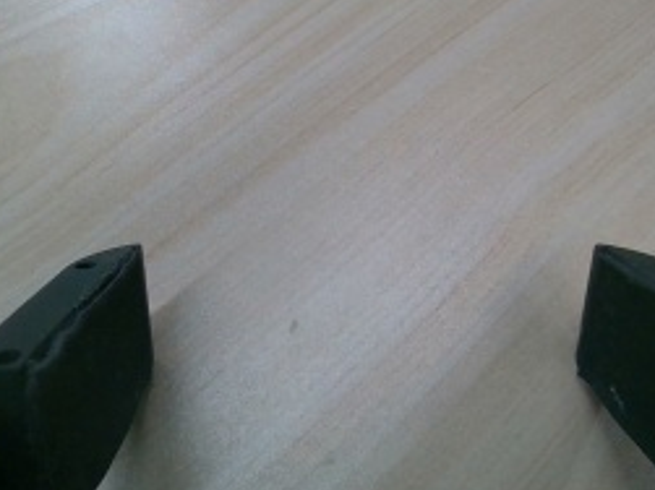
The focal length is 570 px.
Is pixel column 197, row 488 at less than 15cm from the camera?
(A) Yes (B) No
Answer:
(A)
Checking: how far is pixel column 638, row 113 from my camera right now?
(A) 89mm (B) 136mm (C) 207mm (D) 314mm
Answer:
(B)
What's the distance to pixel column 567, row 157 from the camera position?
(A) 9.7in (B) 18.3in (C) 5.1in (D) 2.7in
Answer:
(C)
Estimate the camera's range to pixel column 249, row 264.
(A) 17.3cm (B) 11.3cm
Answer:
(B)
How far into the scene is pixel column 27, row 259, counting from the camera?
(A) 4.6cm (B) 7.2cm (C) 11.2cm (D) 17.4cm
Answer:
(C)
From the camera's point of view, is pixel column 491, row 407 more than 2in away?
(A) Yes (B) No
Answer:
(A)
